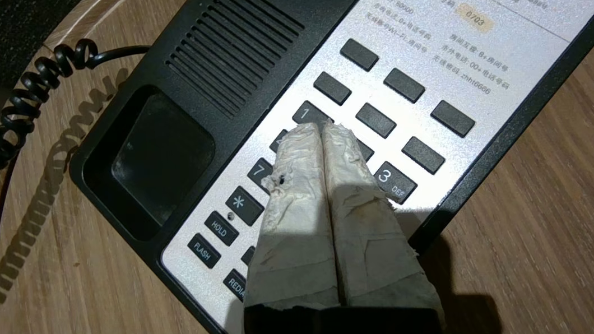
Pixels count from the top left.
depth reading for the spot at pixel (246, 119) (meters): 0.153
Euclidean the spot at pixel (148, 253)–the keys seen at (377, 121) (meters): 0.114
the spot at pixel (160, 197) → the spot at pixel (25, 154) length (meters): 0.112
closest to lens, the spot at pixel (148, 253) or the keys seen at (377, 121): keys seen at (377, 121)
